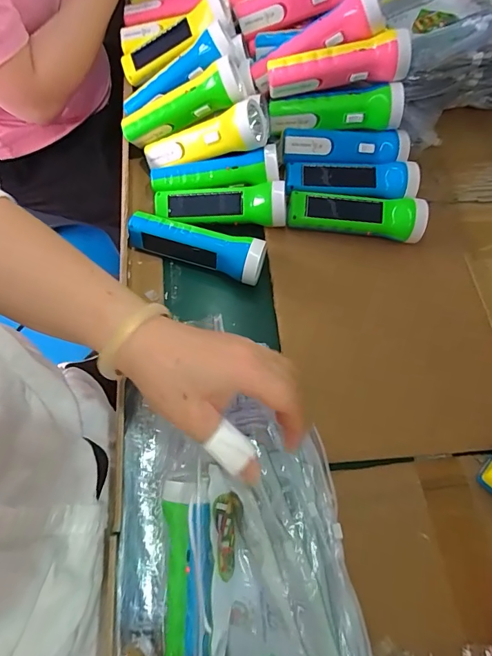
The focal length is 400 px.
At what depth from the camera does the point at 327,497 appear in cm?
35.2

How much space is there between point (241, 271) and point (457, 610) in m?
0.38

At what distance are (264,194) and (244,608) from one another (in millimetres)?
411

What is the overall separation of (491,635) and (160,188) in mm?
550

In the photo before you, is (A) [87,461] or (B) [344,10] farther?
(B) [344,10]

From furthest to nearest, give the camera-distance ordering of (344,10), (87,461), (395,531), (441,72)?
1. (441,72)
2. (344,10)
3. (395,531)
4. (87,461)

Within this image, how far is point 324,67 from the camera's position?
0.46 m

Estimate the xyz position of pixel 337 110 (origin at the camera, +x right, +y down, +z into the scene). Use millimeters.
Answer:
(114, -272, 489)

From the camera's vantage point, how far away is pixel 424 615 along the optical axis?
35.2cm

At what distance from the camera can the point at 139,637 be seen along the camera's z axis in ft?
1.10

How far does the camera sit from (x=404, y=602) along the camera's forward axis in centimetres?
35.5

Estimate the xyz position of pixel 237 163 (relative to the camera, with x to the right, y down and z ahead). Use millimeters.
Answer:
(-10, -207, 491)

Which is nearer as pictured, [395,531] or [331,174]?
[395,531]

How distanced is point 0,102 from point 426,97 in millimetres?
595

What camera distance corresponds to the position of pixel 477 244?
0.52 m

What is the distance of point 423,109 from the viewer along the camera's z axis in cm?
55.9

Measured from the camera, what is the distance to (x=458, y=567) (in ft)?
1.21

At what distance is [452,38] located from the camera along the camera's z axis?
50.1cm

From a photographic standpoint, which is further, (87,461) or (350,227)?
(350,227)

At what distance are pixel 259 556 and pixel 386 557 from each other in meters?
0.14

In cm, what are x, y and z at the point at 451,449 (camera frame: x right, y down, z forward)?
(20.8, 12.2, 41.5)

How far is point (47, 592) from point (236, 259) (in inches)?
13.37

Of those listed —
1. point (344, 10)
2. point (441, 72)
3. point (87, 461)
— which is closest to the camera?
point (87, 461)
